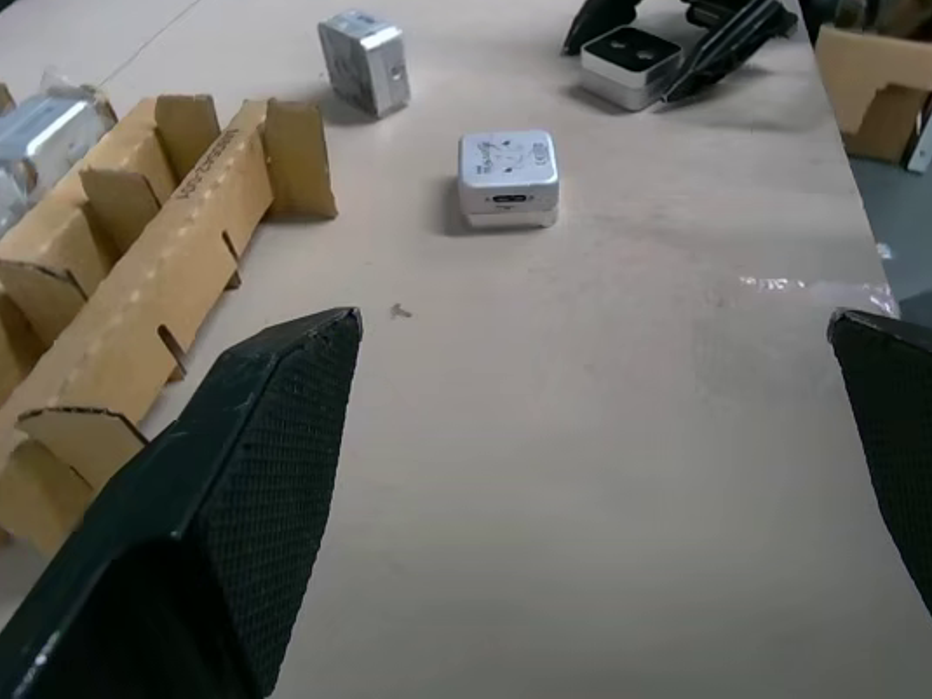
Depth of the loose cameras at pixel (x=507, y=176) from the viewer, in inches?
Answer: Close to 10.5 in.
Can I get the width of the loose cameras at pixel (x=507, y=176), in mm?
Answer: The loose cameras at pixel (x=507, y=176): about 39 mm.
